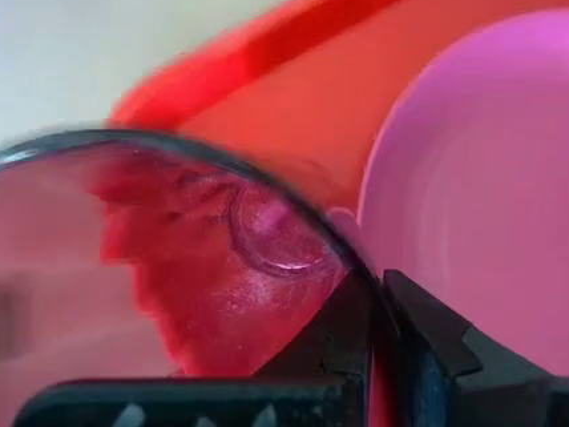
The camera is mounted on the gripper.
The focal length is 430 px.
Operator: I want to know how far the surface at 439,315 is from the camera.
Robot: Along the camera's viewing axis, the surface at 439,315 is 7.5 centimeters out.
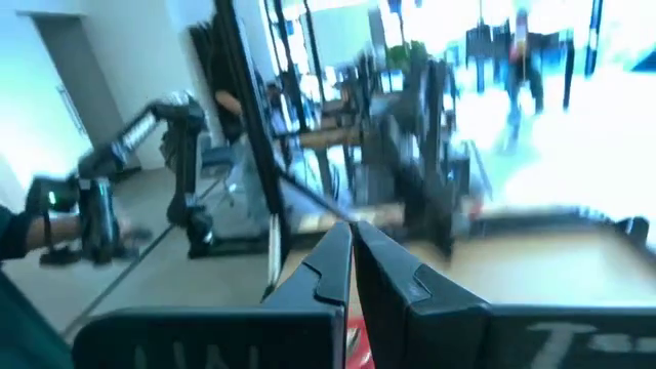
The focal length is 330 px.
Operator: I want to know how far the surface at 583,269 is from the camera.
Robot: Along the camera's viewing axis, the surface at 583,269 is 64.3 centimeters out.
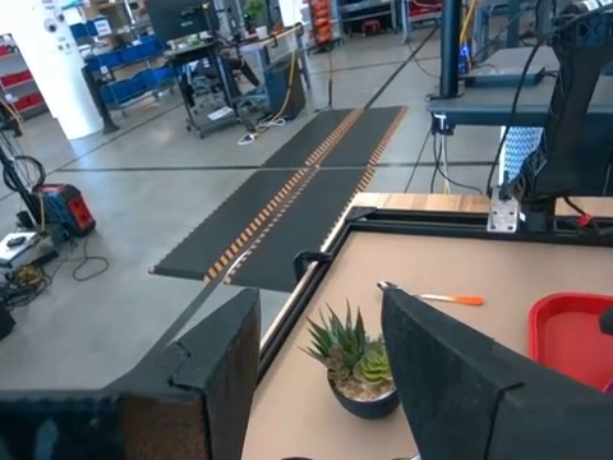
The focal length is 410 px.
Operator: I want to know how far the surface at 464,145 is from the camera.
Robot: Along the camera's viewing axis, the surface at 464,145 is 328.9 centimeters out.
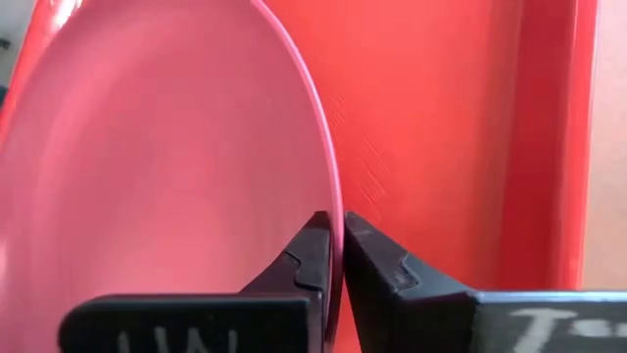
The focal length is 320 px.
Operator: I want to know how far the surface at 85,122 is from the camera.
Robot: Along the camera's viewing axis, the surface at 85,122 is 15.7 centimeters out.
